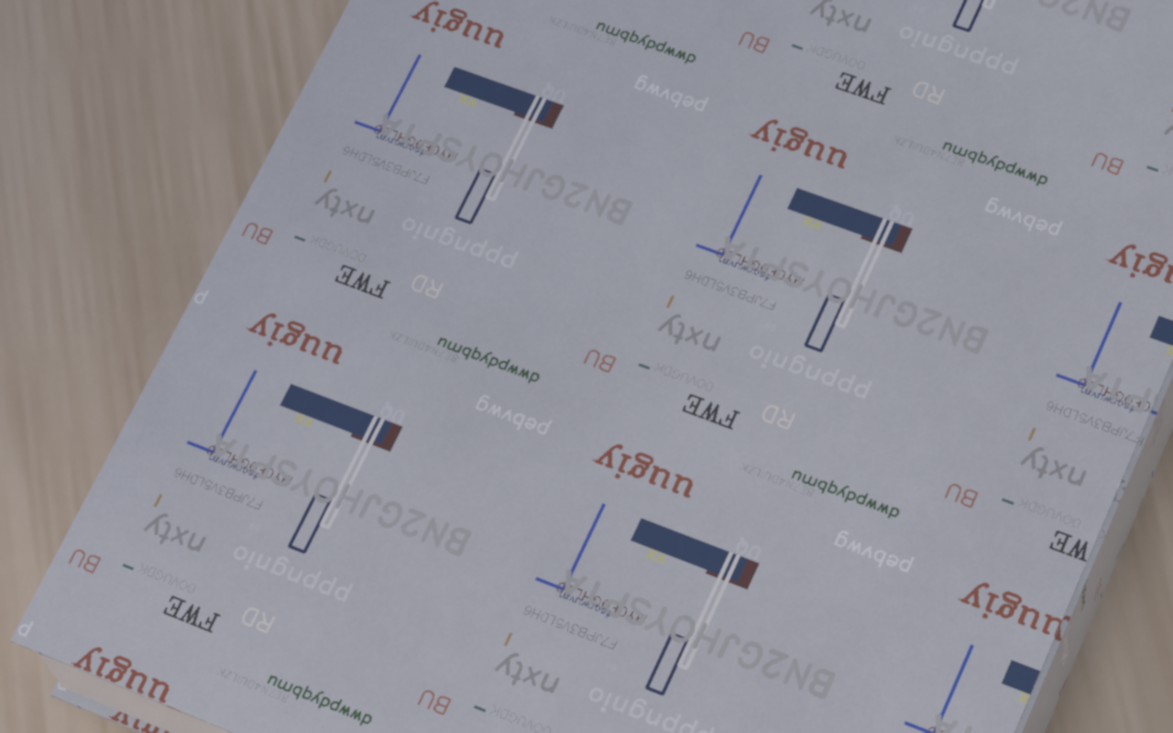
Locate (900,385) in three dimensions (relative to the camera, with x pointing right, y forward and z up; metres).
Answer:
(0.054, 0.634, -0.003)

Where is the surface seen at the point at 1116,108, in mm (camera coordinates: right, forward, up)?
(93, 651, 45)

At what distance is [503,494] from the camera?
0.634 meters

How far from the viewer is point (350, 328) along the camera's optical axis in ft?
2.134

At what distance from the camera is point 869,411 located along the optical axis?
63.3cm

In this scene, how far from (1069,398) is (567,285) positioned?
9.0 centimetres

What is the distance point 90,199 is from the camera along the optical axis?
70.0 cm

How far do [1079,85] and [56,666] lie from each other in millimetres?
206

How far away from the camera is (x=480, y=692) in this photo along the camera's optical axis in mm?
620

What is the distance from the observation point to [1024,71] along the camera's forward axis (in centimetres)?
65.6

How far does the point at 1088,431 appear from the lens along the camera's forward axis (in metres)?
0.627

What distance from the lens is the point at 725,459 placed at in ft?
2.075

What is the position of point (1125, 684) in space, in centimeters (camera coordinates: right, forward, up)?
(9.3, 63.9, -5.5)

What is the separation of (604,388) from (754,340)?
0.027 metres

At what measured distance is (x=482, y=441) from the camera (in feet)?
2.096

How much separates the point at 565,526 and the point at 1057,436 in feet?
0.277

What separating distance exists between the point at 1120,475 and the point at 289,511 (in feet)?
0.465

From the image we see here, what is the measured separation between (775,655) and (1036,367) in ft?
0.223
